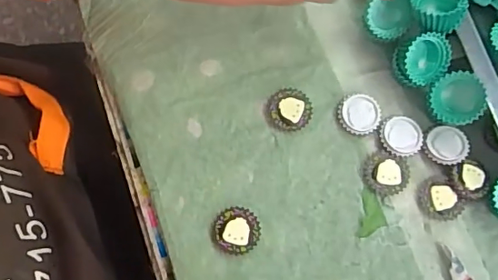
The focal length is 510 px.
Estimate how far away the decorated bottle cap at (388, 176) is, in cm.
32.3
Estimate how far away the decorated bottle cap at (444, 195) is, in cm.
32.0
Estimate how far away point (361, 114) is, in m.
0.329
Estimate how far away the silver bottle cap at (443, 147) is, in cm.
32.5
